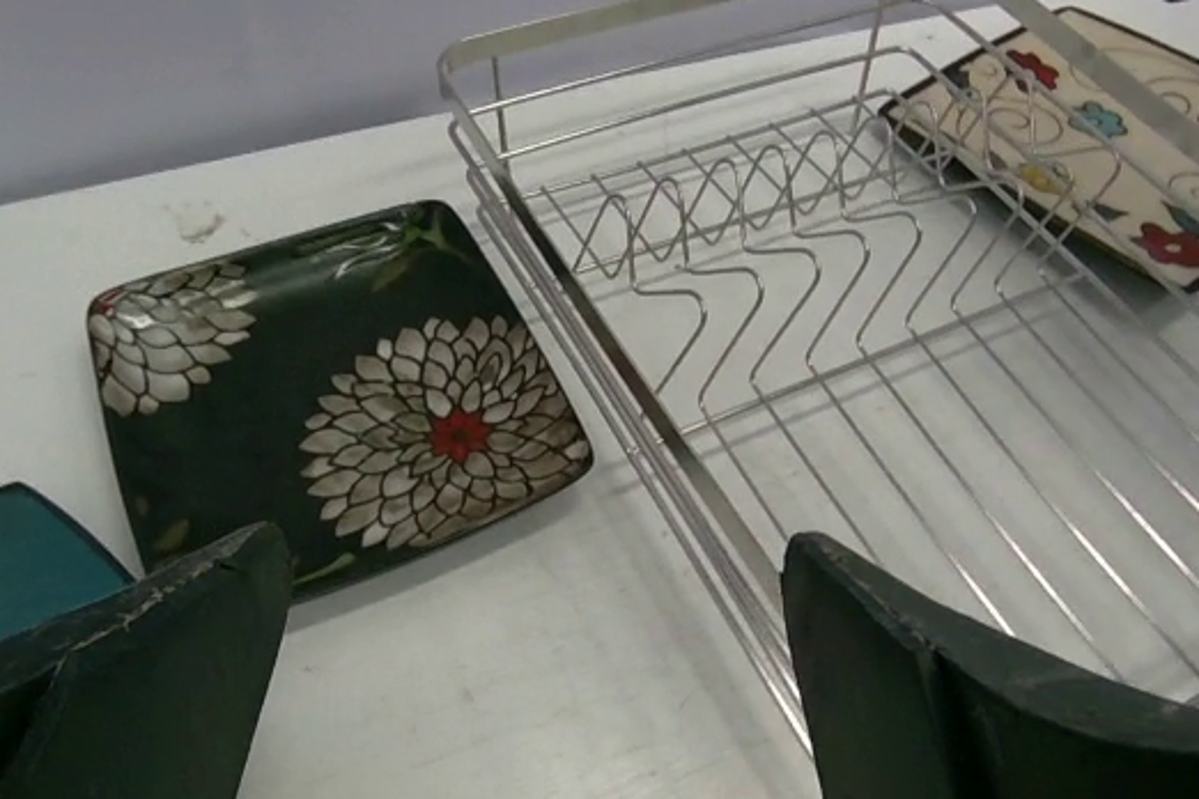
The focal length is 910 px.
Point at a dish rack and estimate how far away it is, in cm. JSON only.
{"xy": [823, 324], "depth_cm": 48.3}
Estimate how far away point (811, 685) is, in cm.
13.1
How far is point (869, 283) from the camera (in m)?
0.500
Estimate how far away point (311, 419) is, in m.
0.423
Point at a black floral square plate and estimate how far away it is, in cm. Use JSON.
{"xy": [343, 386], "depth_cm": 43.4}
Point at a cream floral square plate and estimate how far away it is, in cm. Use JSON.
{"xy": [1083, 173], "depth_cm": 53.9}
